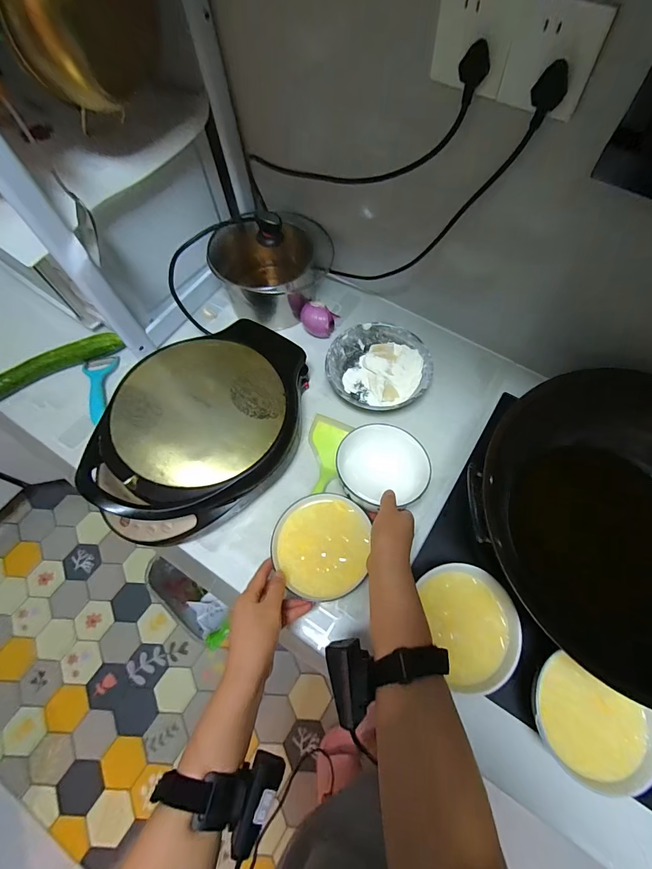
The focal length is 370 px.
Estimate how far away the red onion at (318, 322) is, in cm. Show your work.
Endpoints: (299, 317), (337, 317)
Physical span ≈ 7.4 cm
Span in pixels = 337 - 299 = 38 px
Depth = focal length · physical span / span in pixels = 370 · 7.4 / 38 = 72.1 cm
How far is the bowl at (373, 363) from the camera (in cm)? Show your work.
Endpoints: (324, 366), (432, 366)
Physical span ≈ 19.5 cm
Span in pixels = 432 - 324 = 108 px
Depth = focal length · physical span / span in pixels = 370 · 19.5 / 108 = 66.8 cm
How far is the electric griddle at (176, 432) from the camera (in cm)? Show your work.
Endpoints: (292, 341), (107, 525)
Physical span ≈ 40.5 cm
Span in pixels = √((292 - 107)² + (525 - 341)²) = 261 px
Depth = focal length · physical span / span in pixels = 370 · 40.5 / 261 = 57.4 cm
